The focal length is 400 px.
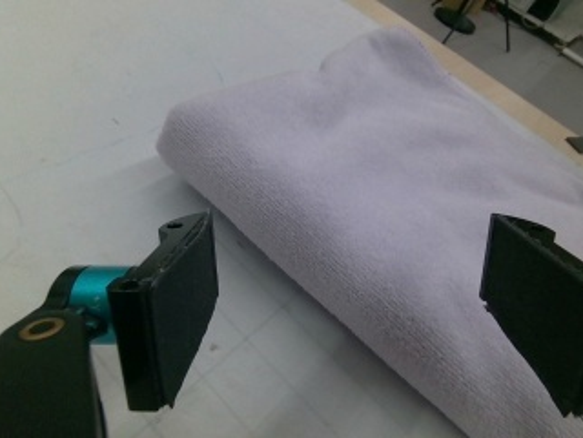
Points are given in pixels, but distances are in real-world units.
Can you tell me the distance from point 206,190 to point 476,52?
2.465 m

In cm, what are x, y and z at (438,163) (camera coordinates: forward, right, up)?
(18.6, 7.0, 2.7)

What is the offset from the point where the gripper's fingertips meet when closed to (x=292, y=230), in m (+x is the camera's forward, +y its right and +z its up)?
(0.029, -0.015, 0.003)

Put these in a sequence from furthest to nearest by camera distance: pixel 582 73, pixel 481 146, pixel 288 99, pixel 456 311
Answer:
pixel 582 73 > pixel 481 146 > pixel 288 99 > pixel 456 311

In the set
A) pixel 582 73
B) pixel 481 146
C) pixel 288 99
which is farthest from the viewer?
pixel 582 73

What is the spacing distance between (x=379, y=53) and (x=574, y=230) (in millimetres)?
142

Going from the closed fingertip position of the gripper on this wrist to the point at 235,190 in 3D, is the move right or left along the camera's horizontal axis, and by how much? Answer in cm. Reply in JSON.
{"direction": "left", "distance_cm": 3.6}

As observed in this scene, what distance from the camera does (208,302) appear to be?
0.092m

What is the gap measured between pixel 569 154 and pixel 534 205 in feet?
0.688

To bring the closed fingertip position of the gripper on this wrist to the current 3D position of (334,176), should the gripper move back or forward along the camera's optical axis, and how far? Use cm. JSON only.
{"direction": "forward", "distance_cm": 4.2}

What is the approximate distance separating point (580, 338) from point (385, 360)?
0.083 metres

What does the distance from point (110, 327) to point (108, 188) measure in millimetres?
109

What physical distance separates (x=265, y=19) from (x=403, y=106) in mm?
153

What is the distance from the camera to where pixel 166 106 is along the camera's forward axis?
0.209 meters

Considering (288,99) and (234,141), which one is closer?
(234,141)

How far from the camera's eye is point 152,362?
0.066 m

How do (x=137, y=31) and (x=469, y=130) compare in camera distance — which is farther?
(x=137, y=31)

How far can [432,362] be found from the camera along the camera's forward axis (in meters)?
0.128

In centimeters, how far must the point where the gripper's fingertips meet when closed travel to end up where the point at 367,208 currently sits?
3.9

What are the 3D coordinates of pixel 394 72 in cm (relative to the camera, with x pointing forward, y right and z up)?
(22.9, 6.1, 8.6)

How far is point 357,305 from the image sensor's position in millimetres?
136

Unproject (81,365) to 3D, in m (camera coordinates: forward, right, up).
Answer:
(0.053, -0.028, -0.019)

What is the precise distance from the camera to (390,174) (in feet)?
0.558

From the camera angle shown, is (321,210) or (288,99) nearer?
(321,210)

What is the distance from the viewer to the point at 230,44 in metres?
0.266

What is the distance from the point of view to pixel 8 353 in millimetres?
56

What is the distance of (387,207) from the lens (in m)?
0.154
